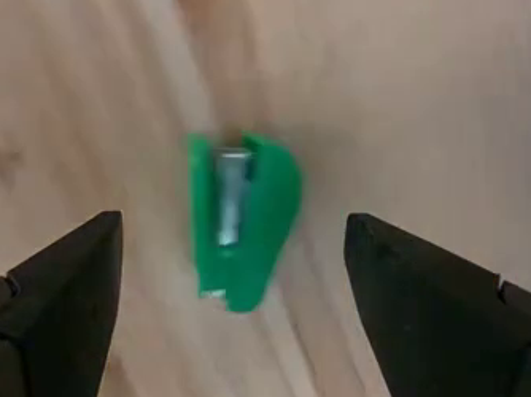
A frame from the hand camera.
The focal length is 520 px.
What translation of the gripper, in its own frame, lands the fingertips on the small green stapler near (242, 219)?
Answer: right 0.001 metres / up 0.004 metres / forward 0.004 metres
